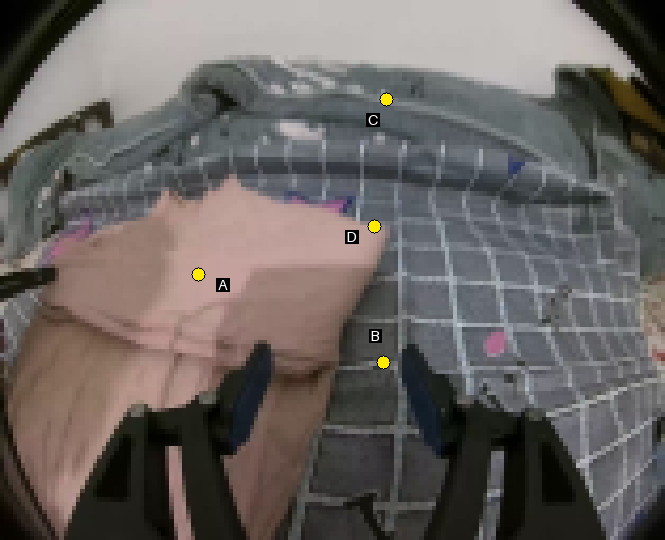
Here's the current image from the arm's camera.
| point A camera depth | 0.19 meters |
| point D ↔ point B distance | 0.11 meters |
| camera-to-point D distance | 0.21 meters |
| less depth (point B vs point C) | point B |
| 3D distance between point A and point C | 0.29 meters |
